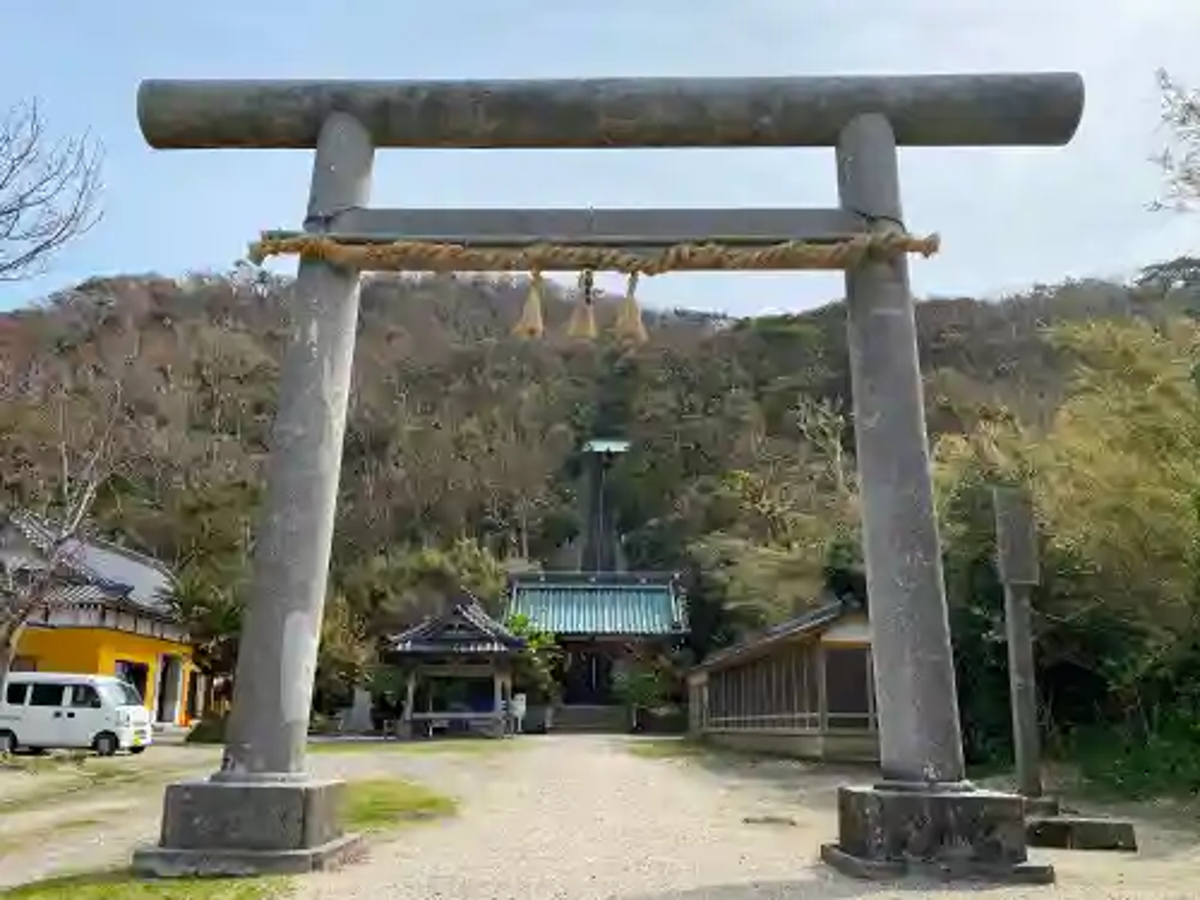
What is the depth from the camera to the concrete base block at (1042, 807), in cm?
755.5
